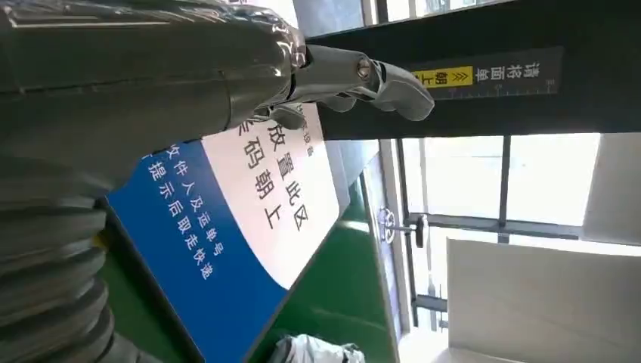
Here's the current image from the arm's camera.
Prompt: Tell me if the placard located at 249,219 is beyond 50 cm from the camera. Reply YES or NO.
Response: NO.

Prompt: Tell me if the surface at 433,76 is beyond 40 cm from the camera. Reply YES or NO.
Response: NO.

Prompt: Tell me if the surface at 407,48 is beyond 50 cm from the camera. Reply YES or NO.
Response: NO.

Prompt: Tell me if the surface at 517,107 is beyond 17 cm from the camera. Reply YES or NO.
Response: YES.

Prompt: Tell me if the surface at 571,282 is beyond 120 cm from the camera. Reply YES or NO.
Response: YES.

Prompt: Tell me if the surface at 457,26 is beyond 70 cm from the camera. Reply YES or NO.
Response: NO.

